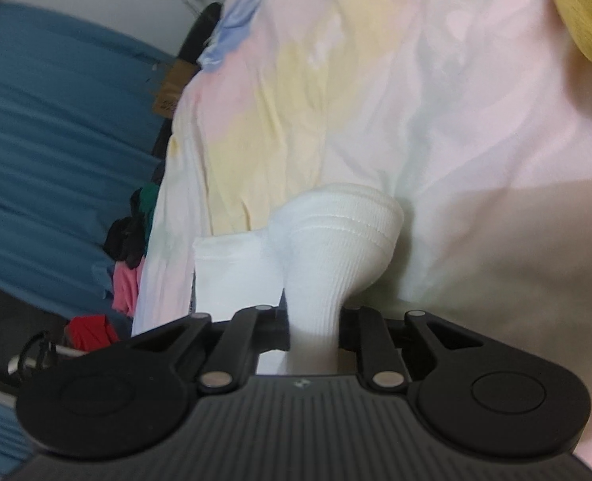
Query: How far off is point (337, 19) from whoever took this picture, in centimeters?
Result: 22.9
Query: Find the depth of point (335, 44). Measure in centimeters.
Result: 22.5
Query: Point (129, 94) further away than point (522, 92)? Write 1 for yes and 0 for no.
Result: 1
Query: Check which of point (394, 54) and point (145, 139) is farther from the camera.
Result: point (145, 139)
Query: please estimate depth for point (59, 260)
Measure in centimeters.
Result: 111.4
